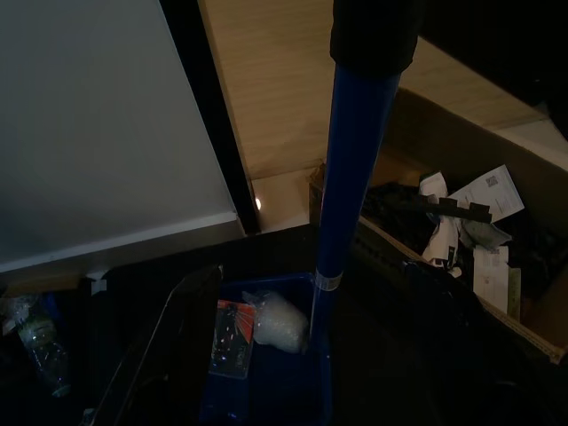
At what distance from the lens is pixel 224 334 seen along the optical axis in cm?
61.1

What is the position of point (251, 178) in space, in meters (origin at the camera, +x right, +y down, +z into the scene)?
(-0.070, -0.070, 0.800)

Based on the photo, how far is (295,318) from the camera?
1.932 feet

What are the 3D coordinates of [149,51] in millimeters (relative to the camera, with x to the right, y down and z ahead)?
(-135, -160, 363)

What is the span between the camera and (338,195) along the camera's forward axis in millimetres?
145

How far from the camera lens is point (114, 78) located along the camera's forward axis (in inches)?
14.99

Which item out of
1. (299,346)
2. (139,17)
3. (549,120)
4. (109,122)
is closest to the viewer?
(139,17)

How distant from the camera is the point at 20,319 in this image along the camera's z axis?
0.626 m

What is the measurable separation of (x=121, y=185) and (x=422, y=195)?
0.510 meters

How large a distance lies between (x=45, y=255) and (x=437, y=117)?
2.445ft

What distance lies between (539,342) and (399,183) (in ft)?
1.258

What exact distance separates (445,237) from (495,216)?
9.9 centimetres

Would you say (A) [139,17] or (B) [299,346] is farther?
(B) [299,346]

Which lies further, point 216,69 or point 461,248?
point 461,248

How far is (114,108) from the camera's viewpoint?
413mm

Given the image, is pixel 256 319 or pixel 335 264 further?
pixel 256 319

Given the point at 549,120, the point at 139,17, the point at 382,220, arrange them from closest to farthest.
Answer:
the point at 139,17 < the point at 382,220 < the point at 549,120

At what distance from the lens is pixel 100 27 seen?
1.091ft

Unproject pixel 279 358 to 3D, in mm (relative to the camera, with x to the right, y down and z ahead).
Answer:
(-7, 250, 610)

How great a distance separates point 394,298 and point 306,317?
0.165 m

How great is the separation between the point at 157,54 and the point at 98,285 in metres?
0.501

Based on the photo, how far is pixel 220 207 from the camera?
0.640m

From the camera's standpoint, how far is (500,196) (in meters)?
0.631
